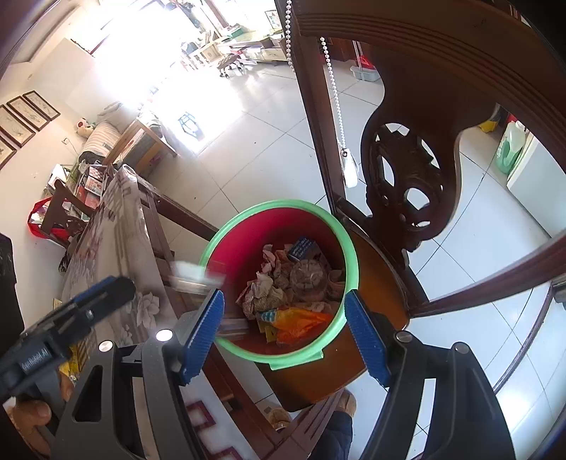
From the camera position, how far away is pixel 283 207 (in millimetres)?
337

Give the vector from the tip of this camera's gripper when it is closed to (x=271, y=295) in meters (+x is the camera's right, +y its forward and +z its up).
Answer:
(-0.021, 0.227, -0.058)

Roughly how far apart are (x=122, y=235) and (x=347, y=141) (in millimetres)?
1208

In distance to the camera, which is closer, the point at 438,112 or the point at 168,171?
the point at 438,112

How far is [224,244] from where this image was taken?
36.3 centimetres

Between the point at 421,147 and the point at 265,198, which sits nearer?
the point at 421,147

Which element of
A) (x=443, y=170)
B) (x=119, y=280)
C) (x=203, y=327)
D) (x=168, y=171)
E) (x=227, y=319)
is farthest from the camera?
(x=168, y=171)

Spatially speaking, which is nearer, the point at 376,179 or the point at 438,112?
the point at 438,112

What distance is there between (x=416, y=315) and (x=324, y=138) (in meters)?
0.39

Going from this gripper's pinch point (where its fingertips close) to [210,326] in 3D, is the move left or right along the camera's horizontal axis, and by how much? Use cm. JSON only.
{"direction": "left", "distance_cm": 3.6}

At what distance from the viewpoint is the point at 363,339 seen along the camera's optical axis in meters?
0.09

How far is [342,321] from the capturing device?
0.786 feet

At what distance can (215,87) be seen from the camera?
2.30m

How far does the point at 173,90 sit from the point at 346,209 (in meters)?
4.54

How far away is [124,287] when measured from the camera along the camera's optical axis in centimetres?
11.0

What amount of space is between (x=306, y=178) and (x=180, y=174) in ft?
3.94

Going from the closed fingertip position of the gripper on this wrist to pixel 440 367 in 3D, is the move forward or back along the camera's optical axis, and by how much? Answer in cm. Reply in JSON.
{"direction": "back", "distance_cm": 7.4}

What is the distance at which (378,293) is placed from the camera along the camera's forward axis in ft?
1.51

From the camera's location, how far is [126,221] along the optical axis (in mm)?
384

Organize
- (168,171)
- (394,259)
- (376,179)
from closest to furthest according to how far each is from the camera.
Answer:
(376,179), (394,259), (168,171)

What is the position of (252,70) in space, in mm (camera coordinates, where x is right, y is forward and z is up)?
(-384, 2109, 2105)

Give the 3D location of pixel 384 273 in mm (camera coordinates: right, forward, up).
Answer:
(239, 470, -82)

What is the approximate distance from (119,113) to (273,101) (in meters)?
2.53

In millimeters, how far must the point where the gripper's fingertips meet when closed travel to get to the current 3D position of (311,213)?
201

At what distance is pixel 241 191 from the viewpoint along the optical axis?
131.4cm

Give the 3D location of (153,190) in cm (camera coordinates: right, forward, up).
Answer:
(-44.0, 63.0, 16.4)

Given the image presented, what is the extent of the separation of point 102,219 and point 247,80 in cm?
238.4
